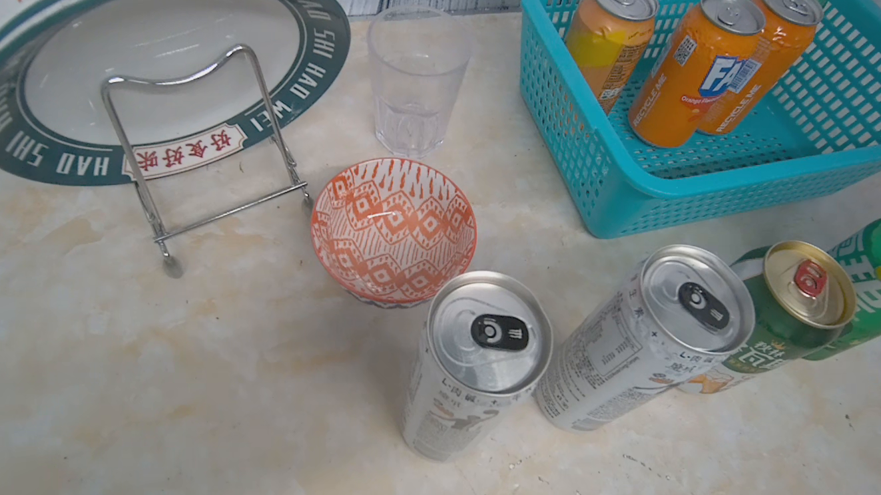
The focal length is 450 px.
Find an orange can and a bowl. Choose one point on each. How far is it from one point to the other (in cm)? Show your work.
Orange can: pixel (720, 26), depth ≈ 34.8 cm
Bowl: pixel (392, 223), depth ≈ 35.8 cm
Difference in the image plane ≈ 29.3 cm
Depth difference = 35.8 − 34.8 = 1.0 cm
Total distance = √(difference in the image plane² + depth difference²) = √(29.3² + 1.0²) = 29.3 cm
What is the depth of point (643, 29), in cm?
34.7
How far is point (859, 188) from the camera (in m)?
0.462
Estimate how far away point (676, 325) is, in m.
0.199
